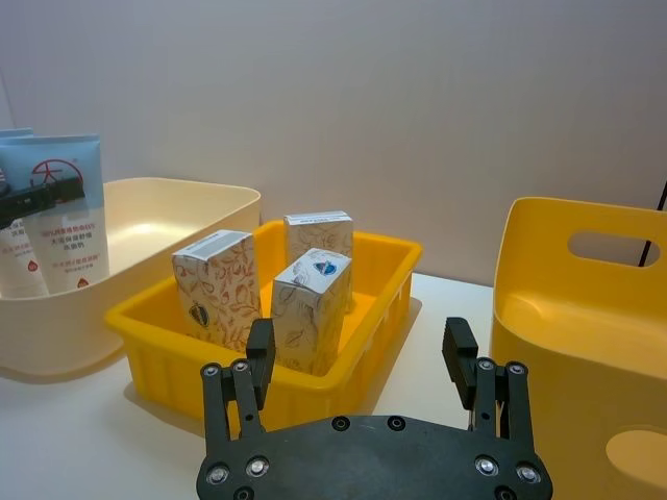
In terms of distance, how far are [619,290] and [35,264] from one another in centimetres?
59.1

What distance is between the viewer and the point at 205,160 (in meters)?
0.595

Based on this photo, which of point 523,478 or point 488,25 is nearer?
point 523,478

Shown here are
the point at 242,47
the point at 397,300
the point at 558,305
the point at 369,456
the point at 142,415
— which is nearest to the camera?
the point at 369,456

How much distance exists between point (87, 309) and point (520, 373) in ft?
1.006

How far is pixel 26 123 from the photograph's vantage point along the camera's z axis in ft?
2.375

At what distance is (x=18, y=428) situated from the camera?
0.283 m

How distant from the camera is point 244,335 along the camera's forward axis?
1.147 feet

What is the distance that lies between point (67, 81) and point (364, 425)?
2.486 ft

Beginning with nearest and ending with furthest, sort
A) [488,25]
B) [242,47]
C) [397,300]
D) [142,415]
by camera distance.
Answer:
[142,415], [397,300], [488,25], [242,47]

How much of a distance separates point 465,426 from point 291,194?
1.200 ft

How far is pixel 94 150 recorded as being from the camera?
36.7 centimetres

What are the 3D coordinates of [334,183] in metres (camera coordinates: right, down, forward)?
(-0.002, -0.085, 0.527)

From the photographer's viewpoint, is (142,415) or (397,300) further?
(397,300)

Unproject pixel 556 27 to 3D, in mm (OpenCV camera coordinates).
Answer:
(207, -209, 380)

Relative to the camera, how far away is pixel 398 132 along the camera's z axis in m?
0.471

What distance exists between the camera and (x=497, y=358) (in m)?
0.212

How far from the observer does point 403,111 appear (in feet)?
1.511

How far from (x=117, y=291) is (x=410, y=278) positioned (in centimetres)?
26.1

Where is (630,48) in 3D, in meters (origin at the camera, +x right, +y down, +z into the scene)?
(0.265, -0.182, 0.365)

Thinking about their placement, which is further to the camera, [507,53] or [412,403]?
[507,53]

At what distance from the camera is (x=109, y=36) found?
22.80 inches

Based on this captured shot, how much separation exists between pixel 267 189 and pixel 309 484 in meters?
0.500
